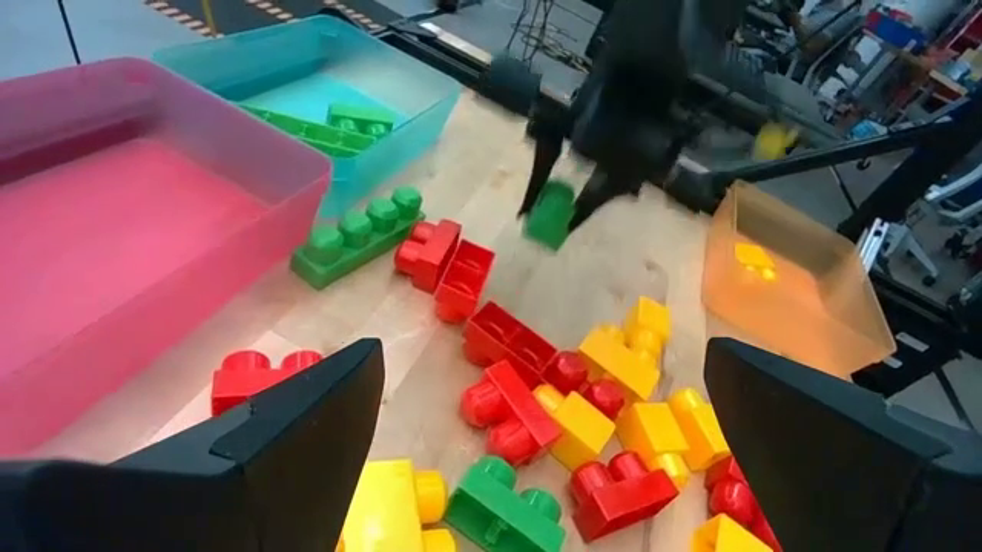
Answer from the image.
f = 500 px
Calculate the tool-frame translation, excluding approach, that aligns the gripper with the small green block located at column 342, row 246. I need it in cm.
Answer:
Move the gripper 12.7 cm left and 4.9 cm down.
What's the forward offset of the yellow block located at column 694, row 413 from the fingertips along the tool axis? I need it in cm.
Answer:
22.4 cm or so.
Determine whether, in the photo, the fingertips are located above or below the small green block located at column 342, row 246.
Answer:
In the photo, the fingertips are below the small green block located at column 342, row 246.
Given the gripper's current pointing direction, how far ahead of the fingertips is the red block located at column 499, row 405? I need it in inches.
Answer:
Around 7.3 in to go.
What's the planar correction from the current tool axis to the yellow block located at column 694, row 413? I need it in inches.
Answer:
The alignment correction needed for the yellow block located at column 694, row 413 in the gripper frame is 5.5 in right and 6.6 in down.
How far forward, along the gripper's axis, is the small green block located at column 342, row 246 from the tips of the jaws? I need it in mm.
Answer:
Roughly 268 mm.
